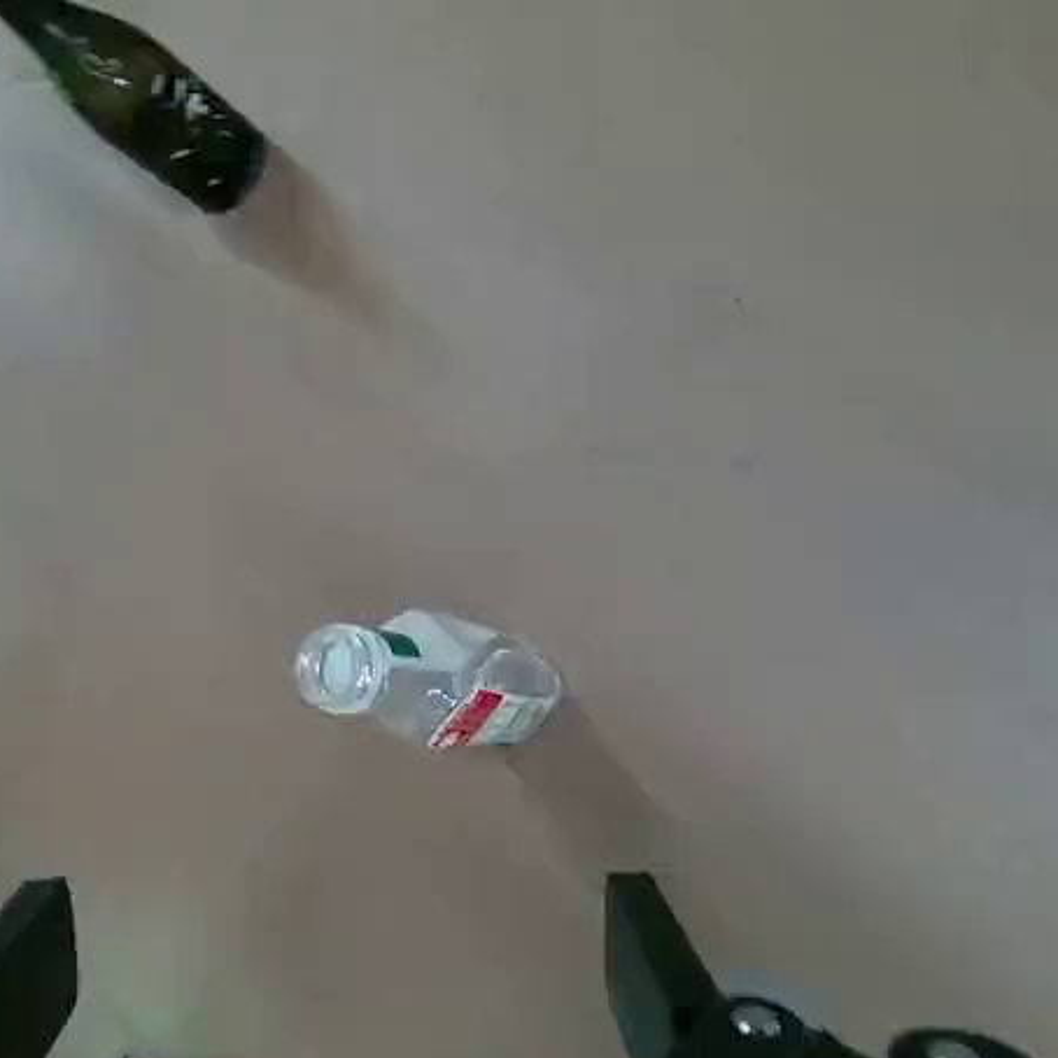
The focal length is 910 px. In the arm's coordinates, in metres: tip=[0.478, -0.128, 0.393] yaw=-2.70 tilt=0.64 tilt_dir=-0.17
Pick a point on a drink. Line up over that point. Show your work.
Drink: pixel (443, 681)
Where the gripper would land: (768, 809)
Gap right in the picture ≈ -0.111 m
Gap up in the picture ≈ 0.062 m
Picture right, in the arm's axes = (cos(yaw), sin(yaw)) = (cos(-2.70), sin(-2.70)) = (-0.904, -0.427)
Picture up, in the arm's axes = (-sin(yaw), cos(yaw)) = (0.427, -0.904)
Move = gap right × picture right + gap up × picture up = -0.111 × (-0.904, -0.427) + 0.062 × (0.427, -0.904) = (0.127, -0.009) m
Goal = tip + move = (0.478, -0.128) + (0.127, -0.009) = (0.605, -0.137) m
Length of the move = √(0.127² + (-0.009)²) = 0.127 m
Lined up before moving (within 0.02 m)? 0.127 ≥ 0.02, so no
